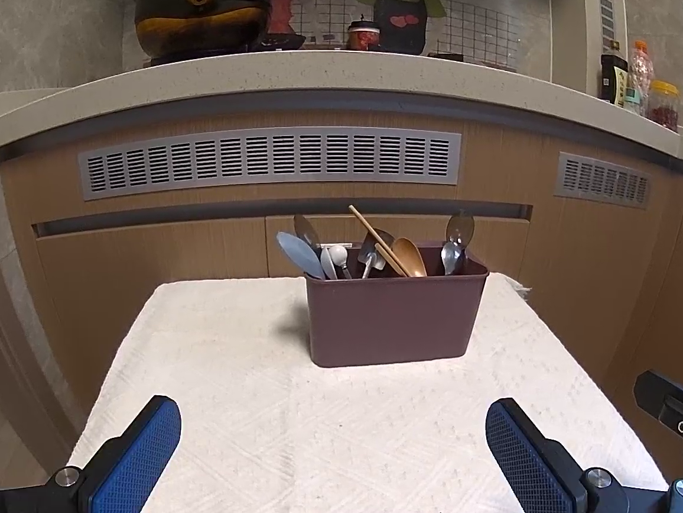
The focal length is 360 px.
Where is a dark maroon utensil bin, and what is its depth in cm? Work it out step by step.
Position in the image: (381, 319)
Edge pixels: (308, 308), (481, 296)
Apparent span = sqrt((481 - 308)^2 + (308 - 296)^2) = 173 px
Physical span ≈ 17.6 cm
Depth = focal length * physical span / apparent span = 360 * 17.6 / 173 = 36.6 cm
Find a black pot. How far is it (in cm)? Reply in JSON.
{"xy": [233, 19], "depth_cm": 52.1}
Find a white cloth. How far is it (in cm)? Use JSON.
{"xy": [322, 511], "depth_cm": 23.3}
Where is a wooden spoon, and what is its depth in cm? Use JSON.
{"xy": [404, 249], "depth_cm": 39.0}
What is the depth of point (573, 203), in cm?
53.9
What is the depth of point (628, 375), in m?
0.694
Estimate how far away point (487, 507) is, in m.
0.226
